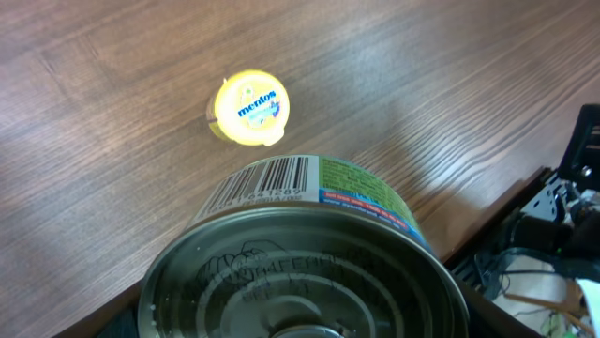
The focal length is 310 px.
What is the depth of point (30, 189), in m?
0.252
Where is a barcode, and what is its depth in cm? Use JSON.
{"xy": [279, 174], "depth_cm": 7.6}
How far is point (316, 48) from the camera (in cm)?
33.9
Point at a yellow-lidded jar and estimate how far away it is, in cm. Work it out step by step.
Location: (248, 107)
Edges: (214, 97), (287, 117)
Apparent size = sqrt((287 - 214)**2 + (117 - 97)**2) = 76 px
Real size ~ 5.6 cm
Depth = focal length * real size / apparent size = 310 * 5.6 / 76 = 22.8 cm
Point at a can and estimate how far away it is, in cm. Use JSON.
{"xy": [301, 259], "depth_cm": 7.1}
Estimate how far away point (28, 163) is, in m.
0.250
